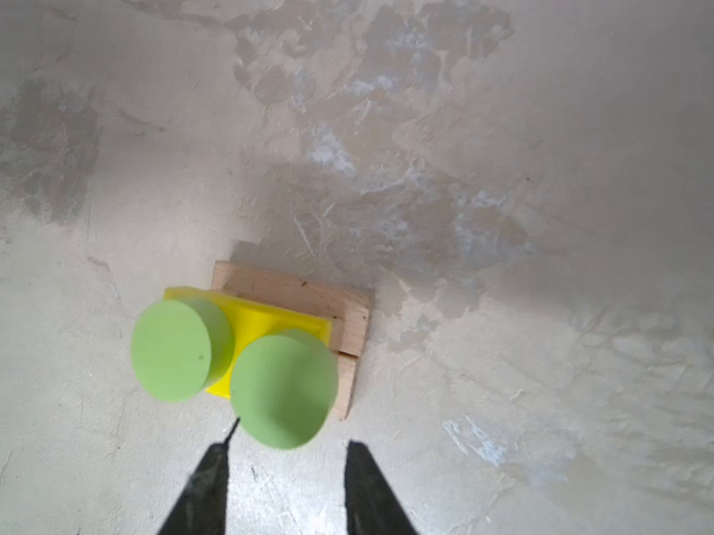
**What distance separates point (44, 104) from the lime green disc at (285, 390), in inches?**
approx 9.4 in

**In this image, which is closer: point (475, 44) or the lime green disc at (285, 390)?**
It's the lime green disc at (285, 390).

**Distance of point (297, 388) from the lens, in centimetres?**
It's about 10.9 cm away.

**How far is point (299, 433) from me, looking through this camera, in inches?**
The camera is 4.3 in from point (299, 433).

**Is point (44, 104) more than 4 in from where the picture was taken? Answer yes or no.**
yes

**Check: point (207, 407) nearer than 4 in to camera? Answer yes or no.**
no

